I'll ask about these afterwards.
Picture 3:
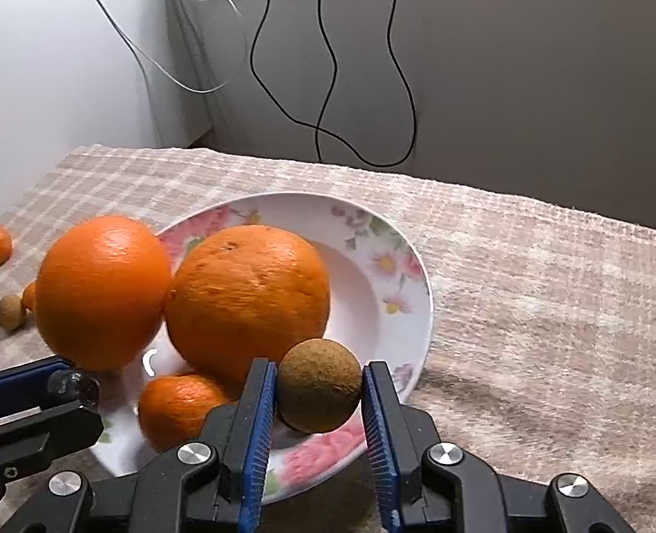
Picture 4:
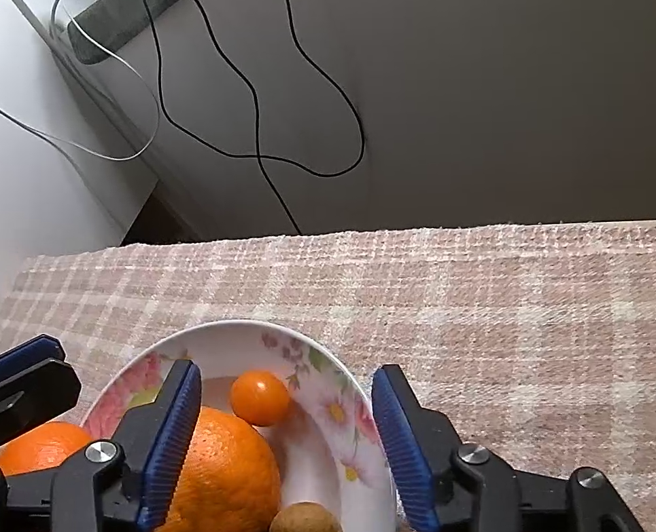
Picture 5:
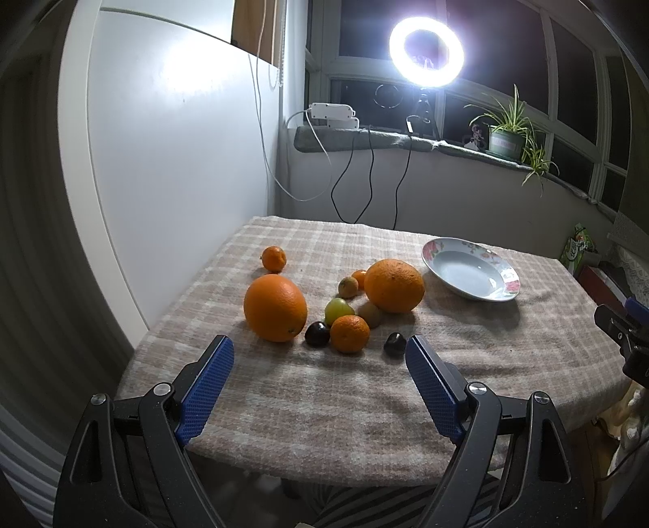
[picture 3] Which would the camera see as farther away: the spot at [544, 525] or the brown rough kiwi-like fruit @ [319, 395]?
brown rough kiwi-like fruit @ [319, 395]
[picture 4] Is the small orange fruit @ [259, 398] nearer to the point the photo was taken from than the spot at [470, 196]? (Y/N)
Y.
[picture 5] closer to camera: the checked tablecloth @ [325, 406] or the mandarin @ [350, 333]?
checked tablecloth
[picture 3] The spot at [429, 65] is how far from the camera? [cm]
48.6
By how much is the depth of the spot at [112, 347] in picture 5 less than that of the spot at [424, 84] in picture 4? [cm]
22.6
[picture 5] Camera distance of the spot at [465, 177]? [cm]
65.0
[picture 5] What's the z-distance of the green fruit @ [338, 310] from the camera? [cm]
26.8
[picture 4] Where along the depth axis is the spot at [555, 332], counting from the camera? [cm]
16.6
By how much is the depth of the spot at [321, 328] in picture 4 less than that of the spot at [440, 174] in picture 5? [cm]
44.6
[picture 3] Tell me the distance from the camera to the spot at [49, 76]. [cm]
43.7
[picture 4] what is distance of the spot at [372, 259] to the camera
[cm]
23.2
